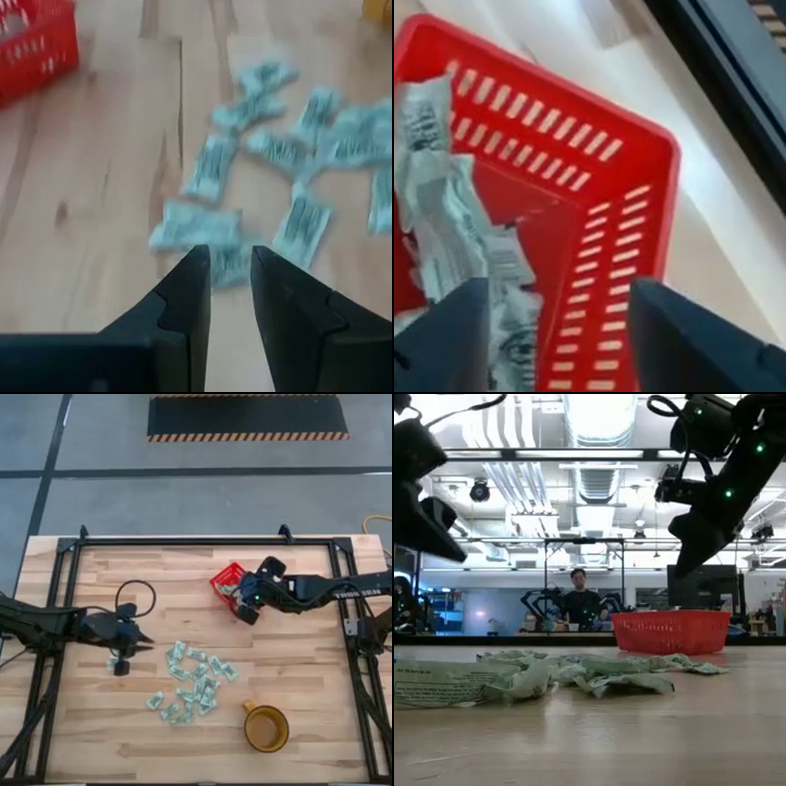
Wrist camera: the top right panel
- Is the red basket seen at <610, 168> farther from the camera than the spot at <673, 24>, or is it the other way around?
= spot at <673, 24>
- How far into the scene is the spot at <763, 361>, counting from the camera, in cm? Roughly is fine. Number only.
= 7
- Could you estimate how far the spot at <521, 191> is from the camera, in cm? Roughly is fine. Number only.
= 24
- Need depth of the spot at <491, 35> from the camera. (Unit: cm) Roughly is fine. Number only.
= 26
- What depth would a depth sensor at the camera report for the spot at <753, 213>, in cm? Roughly is fine. Number only.
= 30
